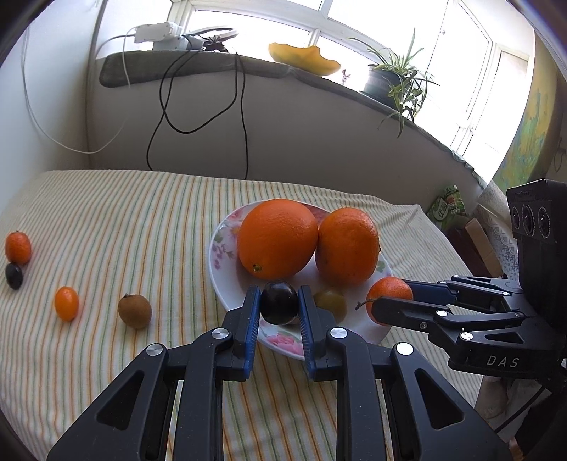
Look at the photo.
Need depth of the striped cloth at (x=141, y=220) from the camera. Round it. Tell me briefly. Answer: The depth is 8 in.
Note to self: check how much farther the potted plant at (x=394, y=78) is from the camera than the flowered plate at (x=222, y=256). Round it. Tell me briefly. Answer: That's about 8 in.
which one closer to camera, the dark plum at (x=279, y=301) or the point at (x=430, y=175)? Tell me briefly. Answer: The dark plum at (x=279, y=301).
